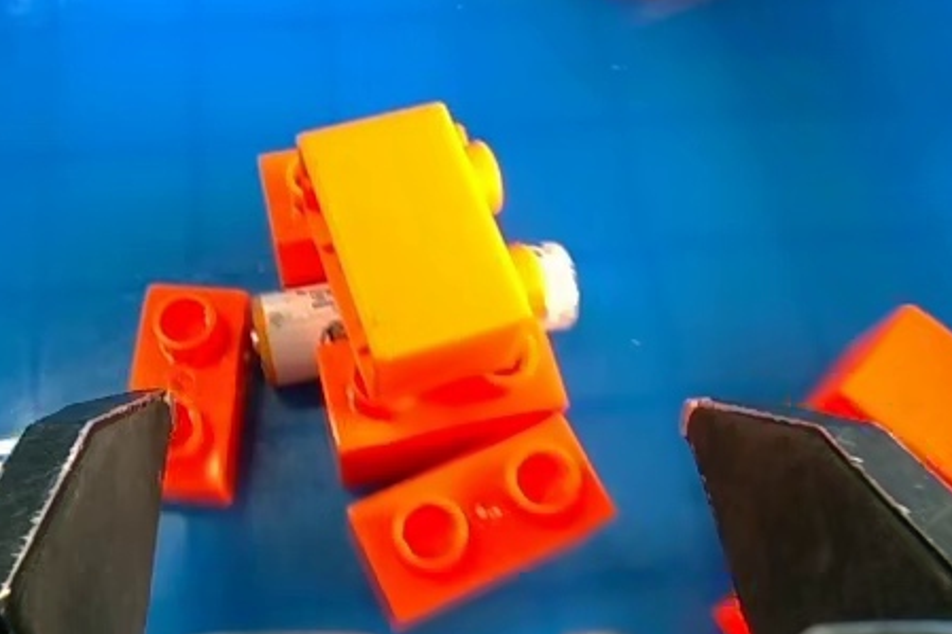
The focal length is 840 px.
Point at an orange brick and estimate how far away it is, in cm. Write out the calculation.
Position in the image: (194, 327)
Opposite edges: (176, 501), (197, 286)
Span in pixels = sqrt((197 - 176)**2 + (501 - 286)**2) = 216 px
True span ~ 3.1 cm
Depth = focal length * true span / span in pixels = 840 * 3.1 / 216 = 12.1 cm
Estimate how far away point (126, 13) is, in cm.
15.8
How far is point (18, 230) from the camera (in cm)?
14.0
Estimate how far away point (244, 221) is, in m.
0.141
